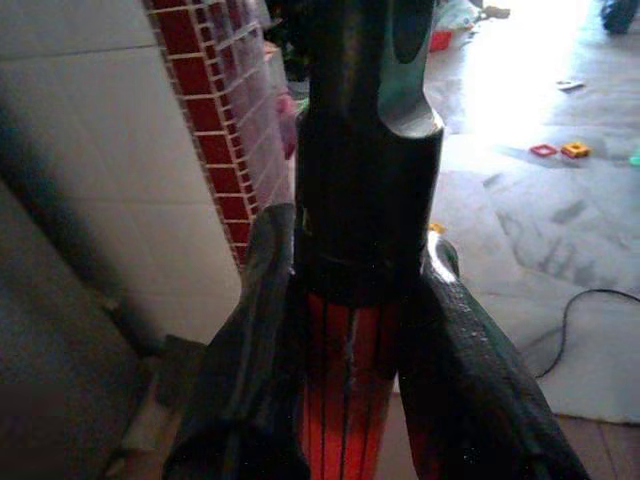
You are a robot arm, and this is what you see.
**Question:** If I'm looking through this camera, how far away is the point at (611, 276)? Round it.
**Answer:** The camera is 41 inches from the point at (611, 276).

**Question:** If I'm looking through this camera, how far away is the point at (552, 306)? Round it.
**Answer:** The camera is 40 inches from the point at (552, 306).

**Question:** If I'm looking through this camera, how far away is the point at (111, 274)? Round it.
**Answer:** The camera is 34 inches from the point at (111, 274).

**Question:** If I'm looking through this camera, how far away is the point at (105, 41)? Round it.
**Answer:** The camera is 20 inches from the point at (105, 41).

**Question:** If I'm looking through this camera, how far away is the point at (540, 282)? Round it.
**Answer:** The camera is 42 inches from the point at (540, 282).

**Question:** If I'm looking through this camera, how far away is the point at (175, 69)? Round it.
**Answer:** The camera is 20 inches from the point at (175, 69).

